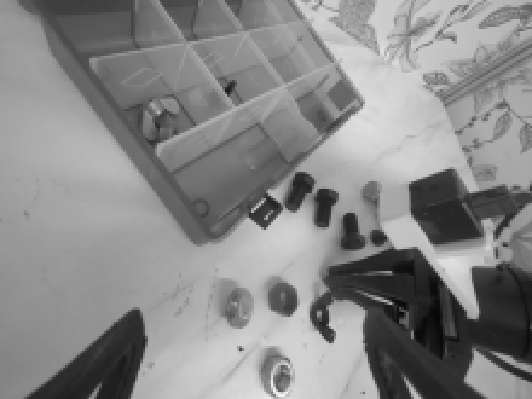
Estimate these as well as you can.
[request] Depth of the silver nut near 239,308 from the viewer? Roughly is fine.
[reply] 17 centimeters
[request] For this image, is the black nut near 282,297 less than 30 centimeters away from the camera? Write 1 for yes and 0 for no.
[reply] 1
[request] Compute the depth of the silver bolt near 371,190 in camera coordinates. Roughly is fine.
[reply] 33 centimeters
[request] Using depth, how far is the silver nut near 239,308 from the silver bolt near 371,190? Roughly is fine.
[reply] 25 centimeters
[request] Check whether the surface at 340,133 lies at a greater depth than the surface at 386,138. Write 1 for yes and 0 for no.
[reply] 0
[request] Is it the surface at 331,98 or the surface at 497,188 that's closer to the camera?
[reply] The surface at 497,188
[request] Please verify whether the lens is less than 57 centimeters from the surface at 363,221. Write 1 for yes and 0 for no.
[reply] 1
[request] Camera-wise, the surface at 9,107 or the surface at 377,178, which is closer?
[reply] The surface at 9,107
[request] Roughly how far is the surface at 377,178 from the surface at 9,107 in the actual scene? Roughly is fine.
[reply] 43 centimeters
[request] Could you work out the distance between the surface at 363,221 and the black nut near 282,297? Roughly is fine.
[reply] 18 centimeters
